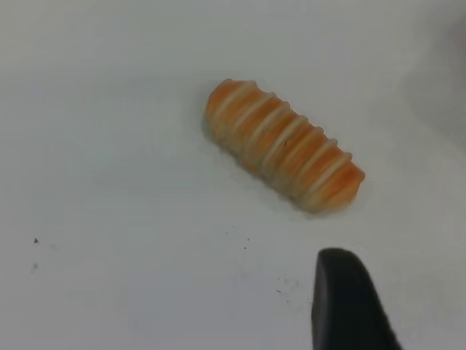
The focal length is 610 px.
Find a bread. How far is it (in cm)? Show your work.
Location: (274, 140)
Edge pixels: (210, 94), (351, 199)
Apparent span = √((351 - 210)² + (199 - 94)²) = 176 px
Real span ≈ 14.5 cm
Distance = focal length × real span / apparent span = 610 × 14.5 / 176 = 50.3 cm
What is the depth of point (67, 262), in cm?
47.4
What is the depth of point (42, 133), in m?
0.523
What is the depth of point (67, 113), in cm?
53.3
